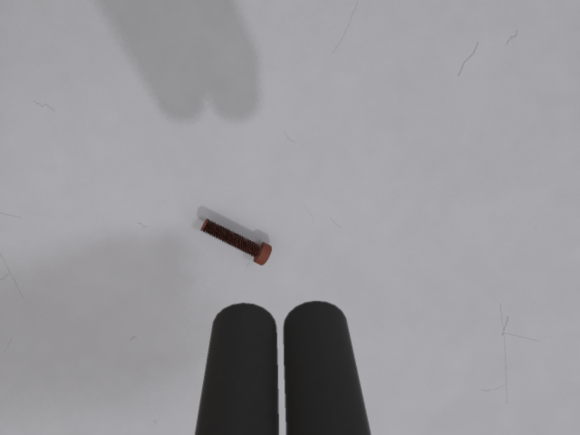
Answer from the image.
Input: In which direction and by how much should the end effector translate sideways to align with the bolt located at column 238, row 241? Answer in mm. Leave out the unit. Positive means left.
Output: 11
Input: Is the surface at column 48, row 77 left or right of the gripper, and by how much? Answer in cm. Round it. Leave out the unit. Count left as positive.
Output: 5
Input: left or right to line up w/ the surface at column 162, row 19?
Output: left
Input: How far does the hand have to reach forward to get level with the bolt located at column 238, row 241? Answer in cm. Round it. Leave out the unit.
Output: 5
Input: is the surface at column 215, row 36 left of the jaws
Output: yes
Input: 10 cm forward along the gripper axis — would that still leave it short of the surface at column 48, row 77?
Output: no
